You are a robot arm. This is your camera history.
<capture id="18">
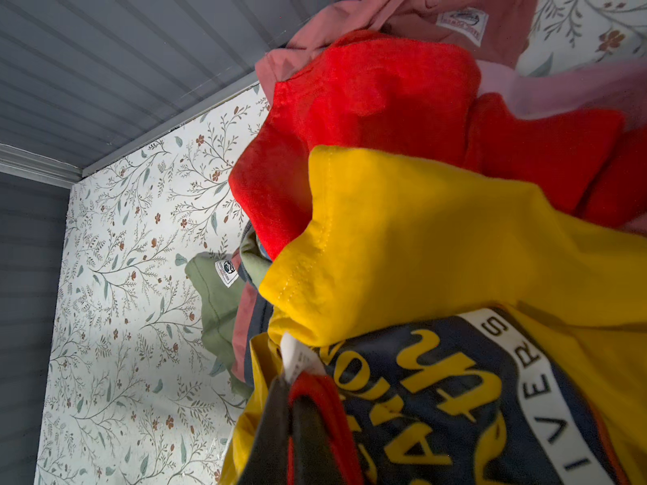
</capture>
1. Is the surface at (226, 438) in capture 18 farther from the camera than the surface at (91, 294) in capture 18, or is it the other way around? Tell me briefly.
The more distant is the surface at (91, 294) in capture 18.
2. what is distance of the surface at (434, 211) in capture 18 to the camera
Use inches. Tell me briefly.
About 4.7 inches from the camera.
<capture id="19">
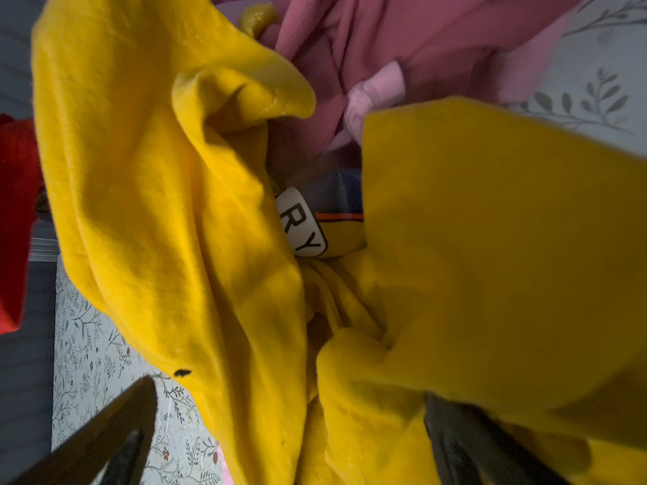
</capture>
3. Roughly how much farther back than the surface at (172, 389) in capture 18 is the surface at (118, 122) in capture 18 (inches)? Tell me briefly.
The surface at (118, 122) in capture 18 is 4.7 inches farther back.
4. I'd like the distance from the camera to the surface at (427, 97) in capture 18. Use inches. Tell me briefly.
Around 6.5 inches.
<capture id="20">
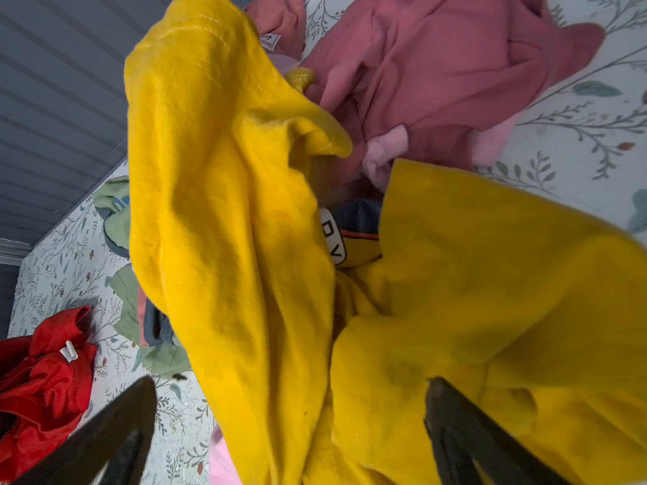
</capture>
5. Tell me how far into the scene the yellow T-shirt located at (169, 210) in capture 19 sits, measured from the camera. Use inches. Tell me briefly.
Depth: 4.3 inches.
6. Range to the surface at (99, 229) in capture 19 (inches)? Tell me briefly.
The surface at (99, 229) in capture 19 sits about 3.8 inches away.
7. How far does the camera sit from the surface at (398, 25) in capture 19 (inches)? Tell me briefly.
Approximately 5.2 inches.
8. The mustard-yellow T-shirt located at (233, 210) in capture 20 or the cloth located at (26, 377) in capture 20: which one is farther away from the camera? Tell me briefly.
The more distant is the cloth.
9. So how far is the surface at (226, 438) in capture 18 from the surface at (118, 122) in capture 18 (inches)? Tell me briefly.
Straight line: 21.7 inches.
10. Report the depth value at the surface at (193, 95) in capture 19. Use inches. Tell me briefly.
Its depth is about 3.0 inches.
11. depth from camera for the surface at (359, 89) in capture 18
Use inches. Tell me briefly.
Looks like 7.2 inches.
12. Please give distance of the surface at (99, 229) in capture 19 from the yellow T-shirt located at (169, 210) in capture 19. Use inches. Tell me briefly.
Somewhere around 1.0 inches.
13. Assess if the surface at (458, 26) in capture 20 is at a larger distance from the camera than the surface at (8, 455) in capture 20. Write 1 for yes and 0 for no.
0
